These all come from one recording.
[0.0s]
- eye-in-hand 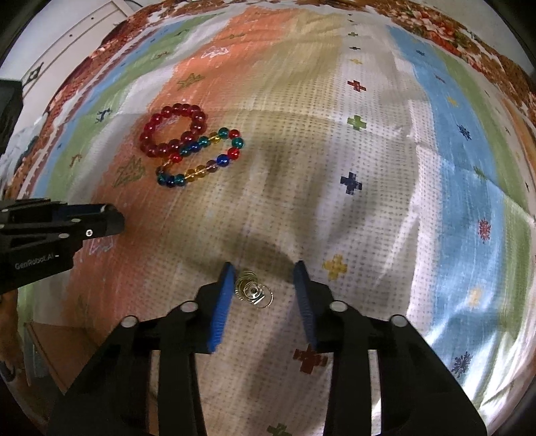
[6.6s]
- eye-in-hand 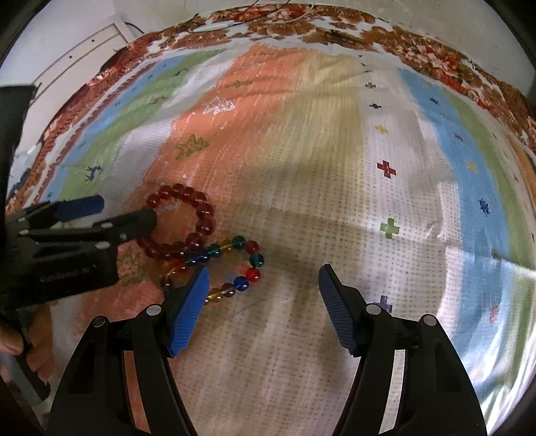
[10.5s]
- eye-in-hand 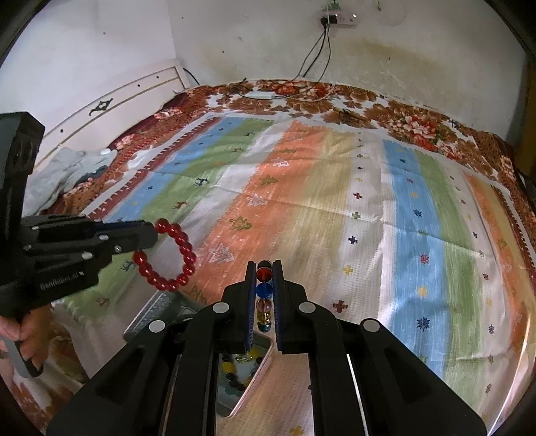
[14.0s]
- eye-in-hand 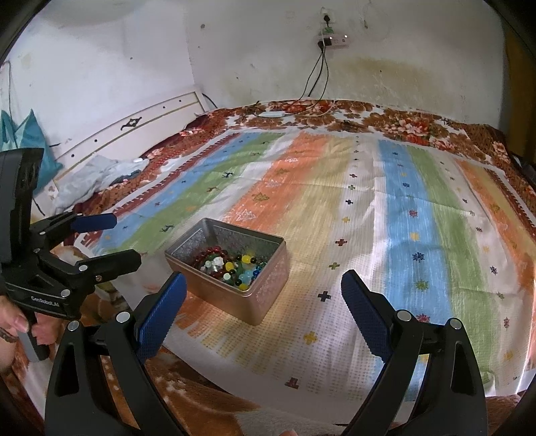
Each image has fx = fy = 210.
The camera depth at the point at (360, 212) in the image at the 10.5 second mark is 36 cm.
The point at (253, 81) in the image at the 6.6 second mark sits 25 cm from the camera.
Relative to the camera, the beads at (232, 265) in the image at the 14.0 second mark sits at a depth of 29 cm.
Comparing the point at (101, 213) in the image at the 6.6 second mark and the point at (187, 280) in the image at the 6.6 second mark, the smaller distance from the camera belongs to the point at (187, 280) in the image at the 6.6 second mark.
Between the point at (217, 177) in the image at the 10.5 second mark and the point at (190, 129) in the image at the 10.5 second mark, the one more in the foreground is the point at (217, 177) in the image at the 10.5 second mark.
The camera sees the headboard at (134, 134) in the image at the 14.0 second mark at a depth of 88 cm.
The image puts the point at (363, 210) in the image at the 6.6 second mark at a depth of 14 cm.
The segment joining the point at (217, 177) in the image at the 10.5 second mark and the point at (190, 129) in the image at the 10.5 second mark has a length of 38 cm.
